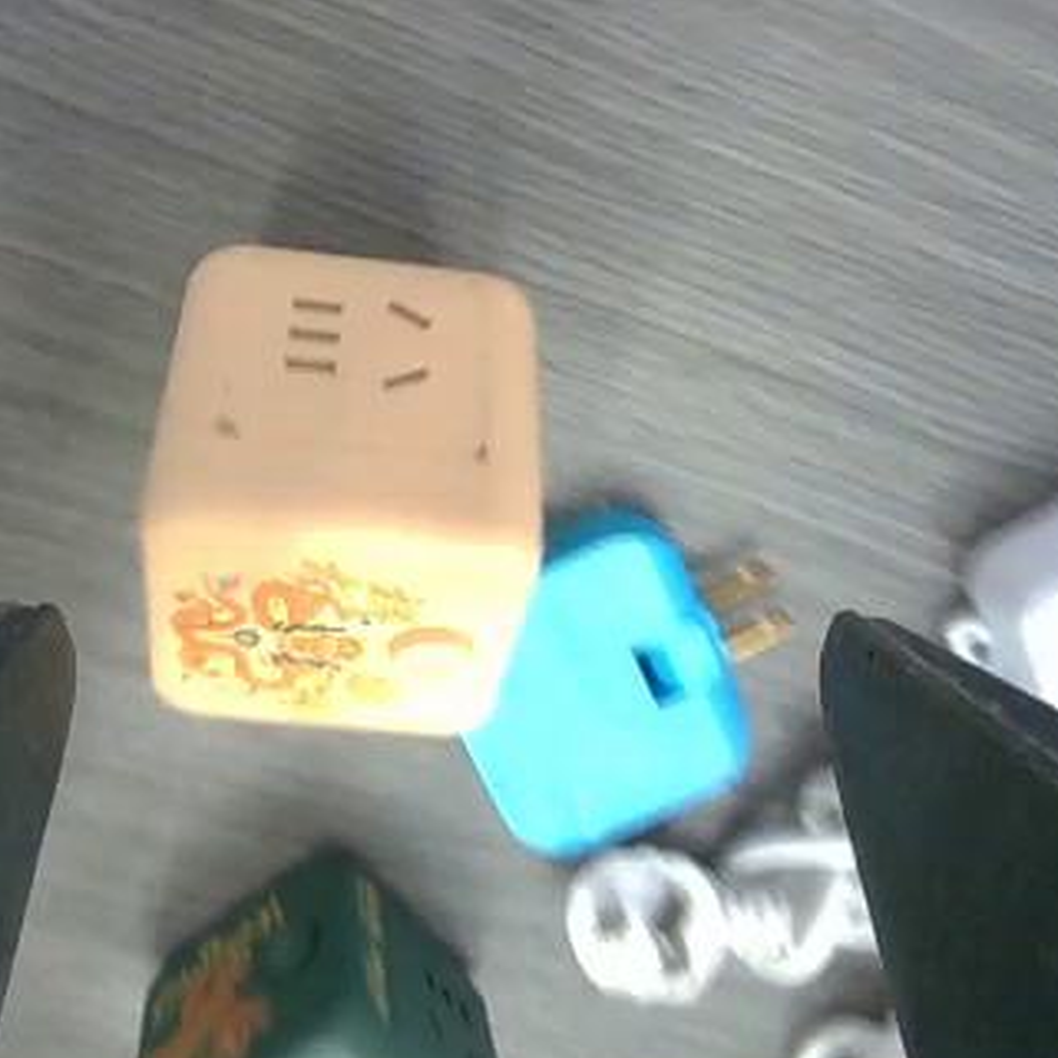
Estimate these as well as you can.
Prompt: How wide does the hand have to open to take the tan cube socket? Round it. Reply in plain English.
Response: I'd estimate 5 cm.

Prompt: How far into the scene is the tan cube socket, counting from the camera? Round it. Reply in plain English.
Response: The camera is 18 cm from the tan cube socket.

